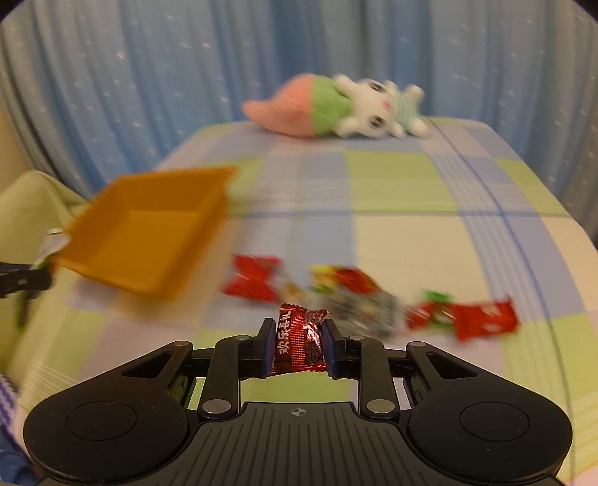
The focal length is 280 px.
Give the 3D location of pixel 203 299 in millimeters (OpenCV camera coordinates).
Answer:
(-104, 45, 294)

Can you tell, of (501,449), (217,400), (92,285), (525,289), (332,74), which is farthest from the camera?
(332,74)

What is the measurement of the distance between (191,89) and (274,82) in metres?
0.256

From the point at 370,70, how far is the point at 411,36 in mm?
172

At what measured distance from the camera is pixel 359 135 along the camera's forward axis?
0.525m

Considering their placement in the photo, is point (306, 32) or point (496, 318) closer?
point (496, 318)

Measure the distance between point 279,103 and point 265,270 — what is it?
36.7cm

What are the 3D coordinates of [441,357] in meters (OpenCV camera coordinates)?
(0.046, 0.032, 0.077)

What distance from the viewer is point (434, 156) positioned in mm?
441

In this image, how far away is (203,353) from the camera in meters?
0.088

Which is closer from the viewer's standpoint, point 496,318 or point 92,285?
point 496,318

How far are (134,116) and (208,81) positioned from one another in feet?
0.994

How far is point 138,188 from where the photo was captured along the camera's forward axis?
41.9 centimetres

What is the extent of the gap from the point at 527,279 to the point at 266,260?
30.5 cm

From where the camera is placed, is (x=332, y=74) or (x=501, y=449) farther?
(x=332, y=74)

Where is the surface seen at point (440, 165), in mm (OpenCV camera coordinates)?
(245, -162, 420)

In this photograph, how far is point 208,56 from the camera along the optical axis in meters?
0.602

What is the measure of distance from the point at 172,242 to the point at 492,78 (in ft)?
2.971

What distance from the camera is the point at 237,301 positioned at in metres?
0.287

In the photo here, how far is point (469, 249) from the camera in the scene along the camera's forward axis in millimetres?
289

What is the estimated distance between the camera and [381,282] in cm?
27.9

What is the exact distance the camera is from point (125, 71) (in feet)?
2.002

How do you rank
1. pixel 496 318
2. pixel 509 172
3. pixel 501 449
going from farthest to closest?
pixel 509 172 > pixel 496 318 > pixel 501 449
